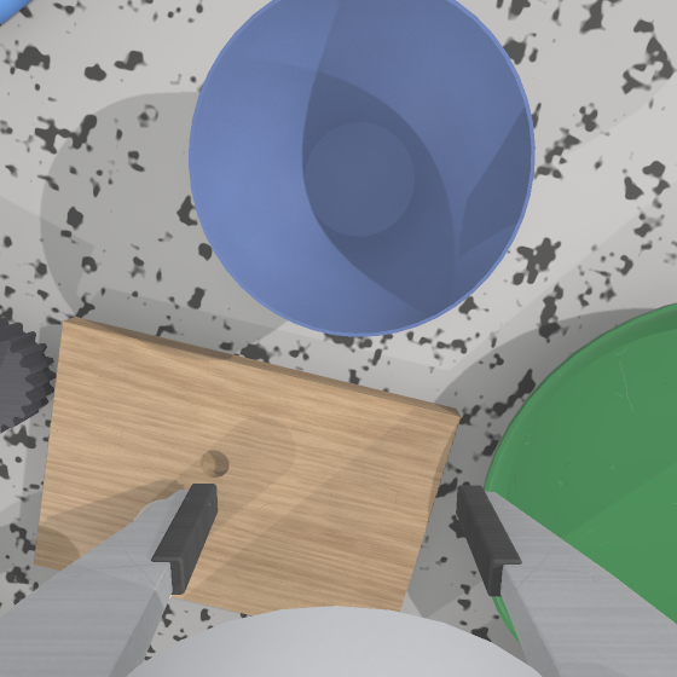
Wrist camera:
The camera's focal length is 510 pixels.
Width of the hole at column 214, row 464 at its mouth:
1.2 centimetres
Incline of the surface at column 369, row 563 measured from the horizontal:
0°
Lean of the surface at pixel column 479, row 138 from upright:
32°
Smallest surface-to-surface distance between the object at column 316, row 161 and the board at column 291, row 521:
4.2 centimetres
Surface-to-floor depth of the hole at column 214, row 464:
0.5 centimetres
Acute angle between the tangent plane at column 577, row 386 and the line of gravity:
90°
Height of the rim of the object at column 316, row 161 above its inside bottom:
4.5 centimetres
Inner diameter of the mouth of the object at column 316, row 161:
9.6 centimetres
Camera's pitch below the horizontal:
77°
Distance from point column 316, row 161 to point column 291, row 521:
14.4 centimetres
